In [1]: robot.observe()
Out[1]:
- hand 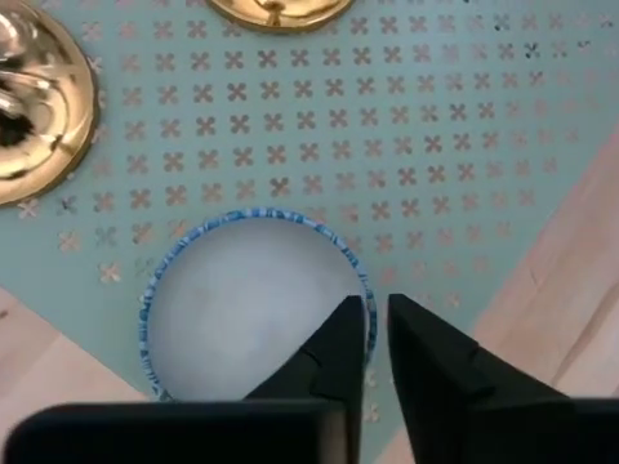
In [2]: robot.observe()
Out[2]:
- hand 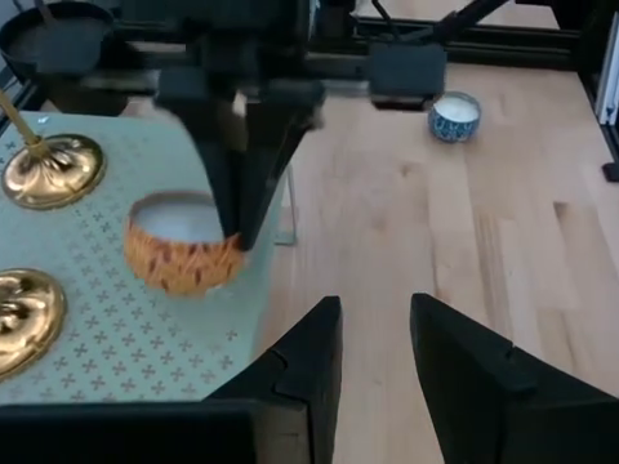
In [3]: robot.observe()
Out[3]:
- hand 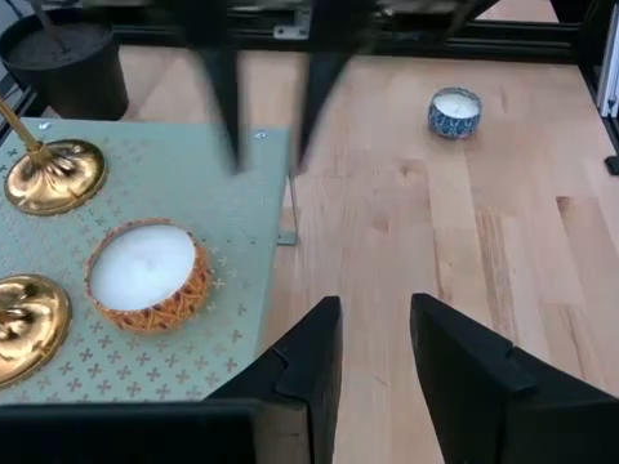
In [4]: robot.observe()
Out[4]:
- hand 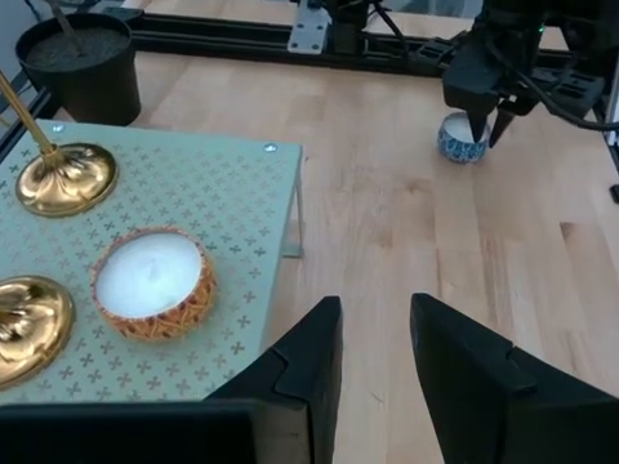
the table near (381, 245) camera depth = 432 millimetres.
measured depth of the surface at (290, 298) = 400 millimetres.
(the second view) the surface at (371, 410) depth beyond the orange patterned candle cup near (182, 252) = 140 millimetres.
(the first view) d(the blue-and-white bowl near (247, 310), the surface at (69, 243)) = 58 millimetres.
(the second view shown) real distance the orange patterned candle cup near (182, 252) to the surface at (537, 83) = 568 millimetres.
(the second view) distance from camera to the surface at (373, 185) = 465 millimetres.
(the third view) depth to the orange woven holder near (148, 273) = 221 millimetres.
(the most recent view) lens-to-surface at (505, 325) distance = 379 millimetres.
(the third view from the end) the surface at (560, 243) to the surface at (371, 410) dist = 262 millimetres.
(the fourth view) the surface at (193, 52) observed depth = 624 millimetres.
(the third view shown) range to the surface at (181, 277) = 218 millimetres.
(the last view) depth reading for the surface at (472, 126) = 447 millimetres.
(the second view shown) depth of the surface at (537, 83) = 562 millimetres.
